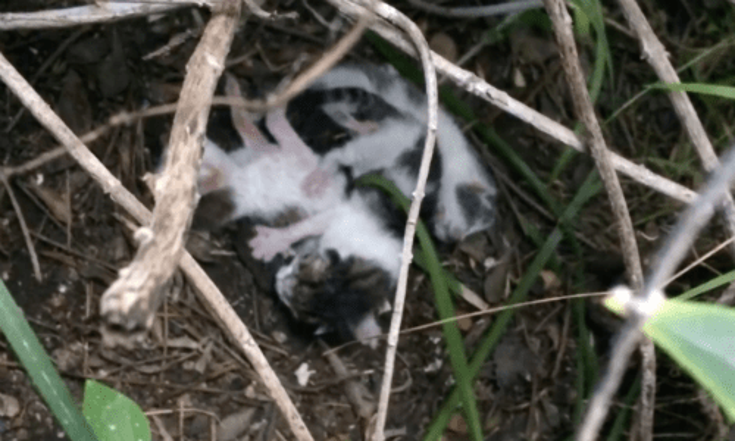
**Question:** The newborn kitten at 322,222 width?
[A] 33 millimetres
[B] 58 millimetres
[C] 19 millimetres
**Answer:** B

